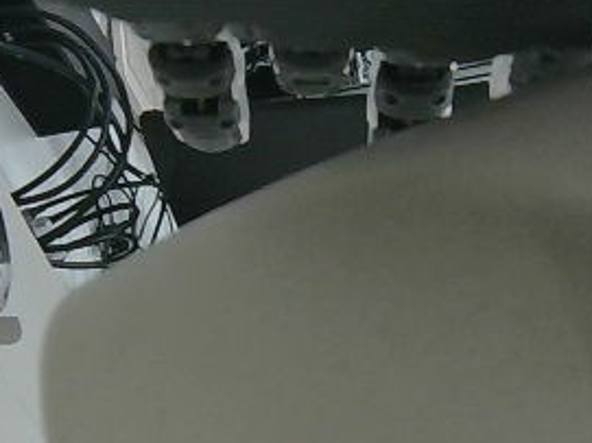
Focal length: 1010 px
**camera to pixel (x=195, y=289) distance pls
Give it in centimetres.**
Depth: 12.5cm.

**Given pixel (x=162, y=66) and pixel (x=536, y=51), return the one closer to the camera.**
Pretty sure it's pixel (x=536, y=51).

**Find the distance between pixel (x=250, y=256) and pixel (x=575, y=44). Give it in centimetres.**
roughly 4.6cm

